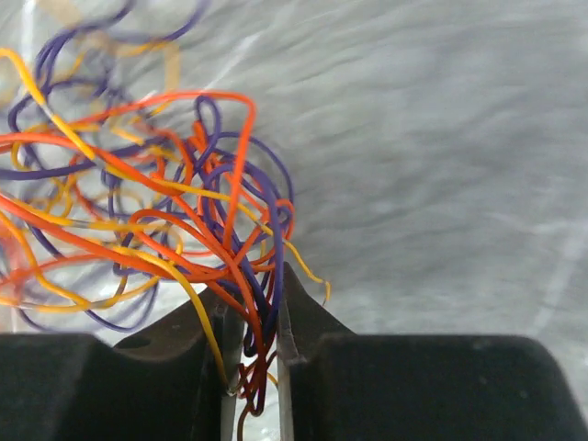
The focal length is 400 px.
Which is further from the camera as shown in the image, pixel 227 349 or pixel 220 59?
pixel 220 59

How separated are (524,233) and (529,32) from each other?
76 millimetres

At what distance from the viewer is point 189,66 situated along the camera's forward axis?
14.8 cm

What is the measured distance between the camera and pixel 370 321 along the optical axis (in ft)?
0.577

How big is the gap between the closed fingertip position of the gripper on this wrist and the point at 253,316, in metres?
0.038

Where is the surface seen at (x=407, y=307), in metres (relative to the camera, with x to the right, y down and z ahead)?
(0.049, 0.037, 0.174)

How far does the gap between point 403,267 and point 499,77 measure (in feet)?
0.265

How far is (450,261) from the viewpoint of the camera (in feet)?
0.552

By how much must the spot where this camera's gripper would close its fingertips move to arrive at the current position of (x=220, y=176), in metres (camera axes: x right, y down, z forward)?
(-0.015, -0.035, 0.003)

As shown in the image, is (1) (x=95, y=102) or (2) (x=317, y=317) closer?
(2) (x=317, y=317)

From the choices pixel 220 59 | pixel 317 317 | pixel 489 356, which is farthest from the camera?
pixel 220 59

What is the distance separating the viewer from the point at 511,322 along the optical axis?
0.577 ft

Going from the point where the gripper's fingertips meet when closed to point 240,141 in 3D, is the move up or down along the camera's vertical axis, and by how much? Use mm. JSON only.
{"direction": "up", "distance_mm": 49}

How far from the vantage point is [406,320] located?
176mm

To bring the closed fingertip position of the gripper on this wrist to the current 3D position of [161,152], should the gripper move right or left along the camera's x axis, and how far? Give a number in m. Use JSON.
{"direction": "left", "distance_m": 0.040}

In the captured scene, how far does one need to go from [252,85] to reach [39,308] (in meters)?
0.138

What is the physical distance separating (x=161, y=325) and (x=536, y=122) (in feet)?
0.495

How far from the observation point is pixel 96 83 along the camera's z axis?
14.9 cm

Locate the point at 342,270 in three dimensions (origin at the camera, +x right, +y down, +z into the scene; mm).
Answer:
(20, 21, 170)

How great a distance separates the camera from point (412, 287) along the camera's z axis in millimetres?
171

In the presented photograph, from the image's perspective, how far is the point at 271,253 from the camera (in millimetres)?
161

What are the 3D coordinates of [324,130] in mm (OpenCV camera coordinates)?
(12, -34, 154)

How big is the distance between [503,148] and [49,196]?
0.183 meters

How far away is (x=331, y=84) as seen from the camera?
0.492ft

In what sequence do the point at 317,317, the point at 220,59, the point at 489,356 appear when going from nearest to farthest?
1. the point at 489,356
2. the point at 317,317
3. the point at 220,59

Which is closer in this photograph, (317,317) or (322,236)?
(317,317)

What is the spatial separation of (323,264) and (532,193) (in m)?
0.087
